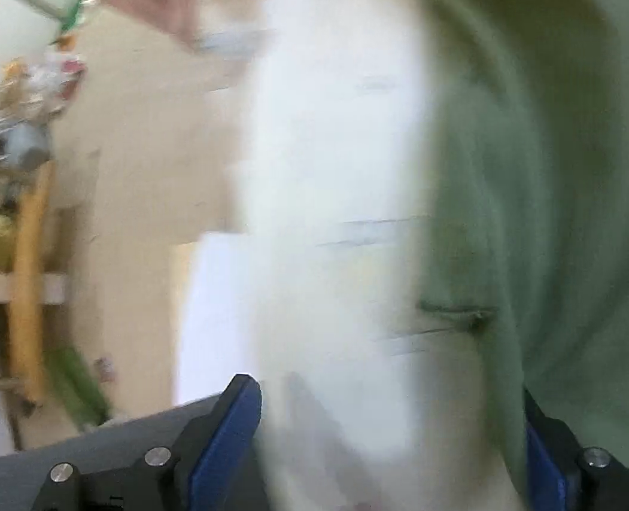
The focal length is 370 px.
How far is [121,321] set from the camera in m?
0.88

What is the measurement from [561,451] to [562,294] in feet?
0.17

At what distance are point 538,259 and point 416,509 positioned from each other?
3.72 inches

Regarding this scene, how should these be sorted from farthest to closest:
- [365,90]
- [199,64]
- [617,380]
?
[199,64], [365,90], [617,380]

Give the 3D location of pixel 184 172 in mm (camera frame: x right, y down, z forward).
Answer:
(-318, -202, 842)

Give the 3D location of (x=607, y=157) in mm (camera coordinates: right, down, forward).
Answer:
(89, -33, 85)

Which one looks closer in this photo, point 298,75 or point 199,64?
point 298,75

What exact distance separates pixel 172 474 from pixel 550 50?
16.8 cm

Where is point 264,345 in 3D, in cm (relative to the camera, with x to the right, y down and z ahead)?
(-1.9, 3.3, 13.5)

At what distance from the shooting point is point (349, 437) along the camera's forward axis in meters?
0.12

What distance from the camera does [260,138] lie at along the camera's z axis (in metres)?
0.15

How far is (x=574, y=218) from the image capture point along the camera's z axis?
0.306 feet

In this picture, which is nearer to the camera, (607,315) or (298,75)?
(607,315)

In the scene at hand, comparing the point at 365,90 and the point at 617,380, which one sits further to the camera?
the point at 365,90

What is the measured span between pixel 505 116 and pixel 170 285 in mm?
824

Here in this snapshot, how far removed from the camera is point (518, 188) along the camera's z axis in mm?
99

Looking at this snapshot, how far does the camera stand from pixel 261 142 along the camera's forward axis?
0.15 meters

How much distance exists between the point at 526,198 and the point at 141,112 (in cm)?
113.9

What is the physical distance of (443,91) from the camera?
0.11 metres

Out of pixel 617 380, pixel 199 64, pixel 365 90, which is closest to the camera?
pixel 617 380

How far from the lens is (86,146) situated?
1090 mm

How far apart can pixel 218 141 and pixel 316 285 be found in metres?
0.77

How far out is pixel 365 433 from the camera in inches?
4.49
